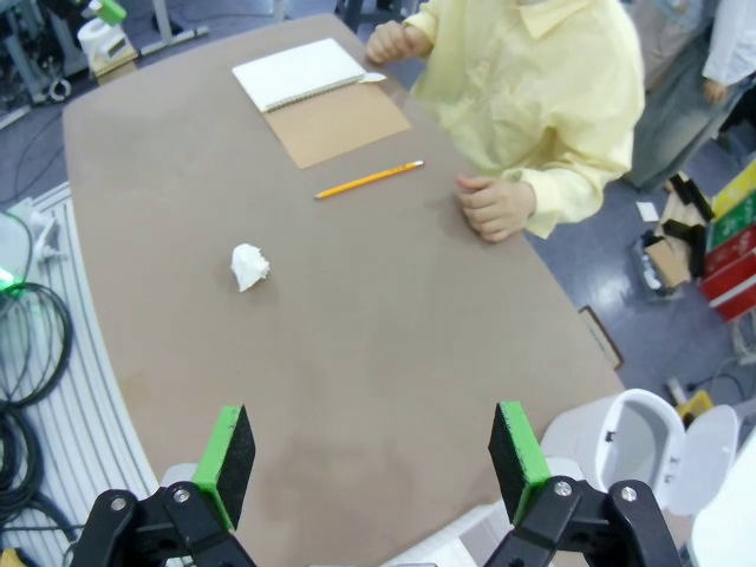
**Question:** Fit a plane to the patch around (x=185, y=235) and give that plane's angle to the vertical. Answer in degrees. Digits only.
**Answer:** 90

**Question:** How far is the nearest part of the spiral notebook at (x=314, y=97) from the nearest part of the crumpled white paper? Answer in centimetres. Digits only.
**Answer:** 16

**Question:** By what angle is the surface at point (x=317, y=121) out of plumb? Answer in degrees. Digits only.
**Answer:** 90

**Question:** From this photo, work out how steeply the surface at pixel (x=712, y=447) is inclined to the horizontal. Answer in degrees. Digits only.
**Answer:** 83

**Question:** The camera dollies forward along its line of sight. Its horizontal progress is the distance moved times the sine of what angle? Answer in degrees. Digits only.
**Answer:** 26

